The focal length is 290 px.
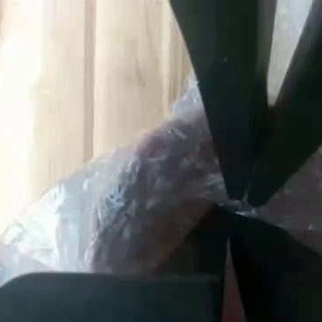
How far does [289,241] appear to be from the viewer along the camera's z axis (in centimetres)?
6.8

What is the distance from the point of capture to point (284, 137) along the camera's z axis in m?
0.07

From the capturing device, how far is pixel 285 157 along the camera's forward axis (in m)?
0.07

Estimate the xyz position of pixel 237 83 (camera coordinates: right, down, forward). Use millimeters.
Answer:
(17, -17, 62)

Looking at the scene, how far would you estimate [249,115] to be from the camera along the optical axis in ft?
0.22

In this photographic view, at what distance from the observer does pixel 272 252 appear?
0.06m

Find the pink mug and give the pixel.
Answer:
(153,179)

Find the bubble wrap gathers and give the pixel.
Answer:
(239, 207)

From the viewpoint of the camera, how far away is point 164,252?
11.6 cm

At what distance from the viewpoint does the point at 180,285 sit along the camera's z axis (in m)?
0.03

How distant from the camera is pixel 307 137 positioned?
64 mm

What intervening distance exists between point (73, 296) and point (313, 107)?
56 millimetres

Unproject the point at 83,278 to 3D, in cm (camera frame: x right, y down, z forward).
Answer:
(-0.9, 1.4, 3.5)
